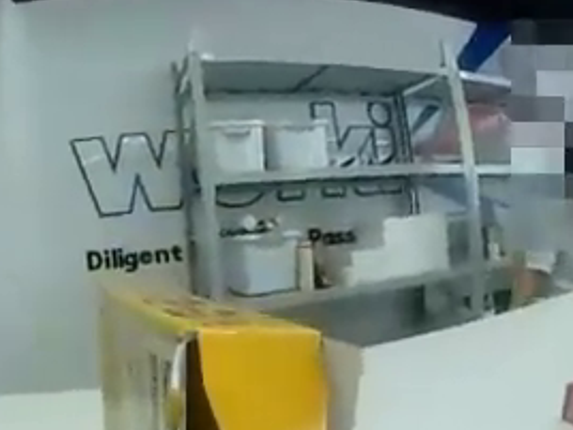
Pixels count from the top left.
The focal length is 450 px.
<question>Depth of the spot at (561,73) minus depth of the spot at (370,272)?</question>
<answer>About 0.63 m.</answer>
<question>Looking at this photo, what's the depth of the spot at (210,279)?</question>
<answer>About 2.20 m.</answer>
<question>Please identify which of the spot at (41,396) and the spot at (221,88) is nearest the camera.</question>
<answer>The spot at (41,396).</answer>
<question>Report the depth value at the spot at (571,103).</question>
<answer>About 2.87 m.</answer>
<question>What is the distance between the spot at (370,272) and the spot at (571,103), measured point to point?</question>
<answer>About 2.19 m.</answer>
<question>What distance is the spot at (518,108) from the camera at?</question>
<answer>About 2.99 m.</answer>
<question>Q: distance between the spot at (221,88) and the spot at (210,279)?</question>
<answer>About 1.06 m.</answer>
